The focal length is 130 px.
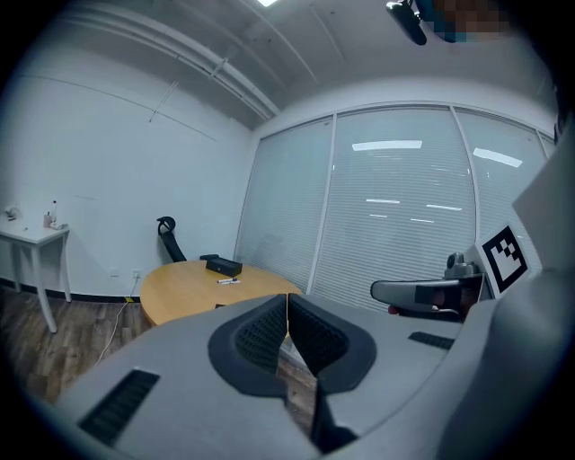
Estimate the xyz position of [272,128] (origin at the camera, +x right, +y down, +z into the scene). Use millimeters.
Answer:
(-241, -1563, 1813)

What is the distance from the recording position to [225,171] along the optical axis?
5.971 feet

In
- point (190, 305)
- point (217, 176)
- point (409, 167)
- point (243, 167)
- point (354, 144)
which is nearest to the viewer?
point (190, 305)

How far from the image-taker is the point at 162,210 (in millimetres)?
1250

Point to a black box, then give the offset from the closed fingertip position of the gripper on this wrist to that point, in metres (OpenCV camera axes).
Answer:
(221, 265), offset (-0.540, 0.239, 0.891)

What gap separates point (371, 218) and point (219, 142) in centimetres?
215.1

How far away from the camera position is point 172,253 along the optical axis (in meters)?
1.043

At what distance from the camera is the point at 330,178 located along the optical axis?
1.178 m

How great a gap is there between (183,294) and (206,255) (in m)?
1.296

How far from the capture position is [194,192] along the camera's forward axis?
5.024ft

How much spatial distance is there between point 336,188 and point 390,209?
1.581 feet

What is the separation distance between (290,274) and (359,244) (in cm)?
69.8

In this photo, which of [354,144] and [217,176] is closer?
[354,144]

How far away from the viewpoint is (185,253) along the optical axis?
59.99 inches

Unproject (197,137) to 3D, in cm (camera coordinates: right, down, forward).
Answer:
(-121.0, -121.2, 140.6)

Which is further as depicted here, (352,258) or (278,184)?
(278,184)

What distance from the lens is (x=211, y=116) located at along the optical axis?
1472mm

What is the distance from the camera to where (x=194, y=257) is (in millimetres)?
1619
